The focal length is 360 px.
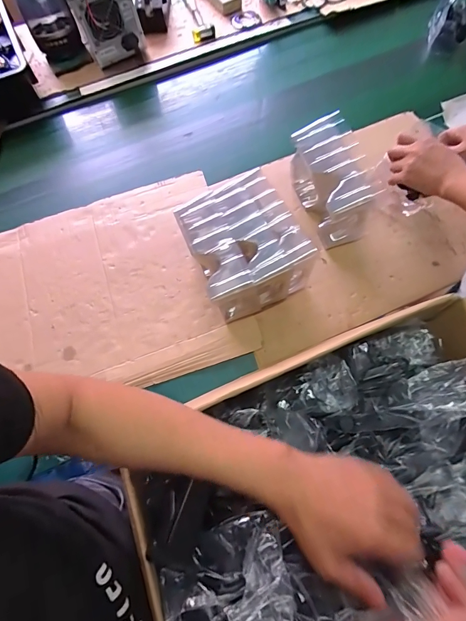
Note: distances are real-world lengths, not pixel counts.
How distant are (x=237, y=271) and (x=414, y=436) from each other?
332mm

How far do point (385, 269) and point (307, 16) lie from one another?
2.084 feet

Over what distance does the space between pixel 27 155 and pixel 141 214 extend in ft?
0.981

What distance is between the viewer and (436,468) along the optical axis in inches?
19.06

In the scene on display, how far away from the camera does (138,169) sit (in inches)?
29.14

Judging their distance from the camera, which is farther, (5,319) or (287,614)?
(5,319)

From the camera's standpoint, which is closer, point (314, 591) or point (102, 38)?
point (314, 591)

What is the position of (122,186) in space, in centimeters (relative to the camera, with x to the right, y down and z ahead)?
(-22.9, -25.8, 73.6)

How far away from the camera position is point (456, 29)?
715mm

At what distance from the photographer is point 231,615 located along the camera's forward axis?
37.3 cm

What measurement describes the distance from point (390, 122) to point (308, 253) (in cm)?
39.5

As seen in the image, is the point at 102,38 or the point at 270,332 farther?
the point at 102,38

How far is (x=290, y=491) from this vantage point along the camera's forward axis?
0.305 meters

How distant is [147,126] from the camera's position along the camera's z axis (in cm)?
76.6

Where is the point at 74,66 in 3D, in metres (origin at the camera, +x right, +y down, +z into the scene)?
(-0.359, -0.554, 0.801)

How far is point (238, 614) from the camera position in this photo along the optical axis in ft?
1.223

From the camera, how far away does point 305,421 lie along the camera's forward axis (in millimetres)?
466

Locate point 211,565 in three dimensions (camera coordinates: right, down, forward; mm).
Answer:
(-23, 283, 398)

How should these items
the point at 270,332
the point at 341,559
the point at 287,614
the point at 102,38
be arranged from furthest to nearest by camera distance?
the point at 102,38, the point at 270,332, the point at 287,614, the point at 341,559

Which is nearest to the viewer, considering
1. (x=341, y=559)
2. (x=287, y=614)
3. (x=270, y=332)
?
(x=341, y=559)

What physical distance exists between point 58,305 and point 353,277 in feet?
1.728

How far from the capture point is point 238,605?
0.377 meters

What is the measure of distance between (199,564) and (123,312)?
1.298ft
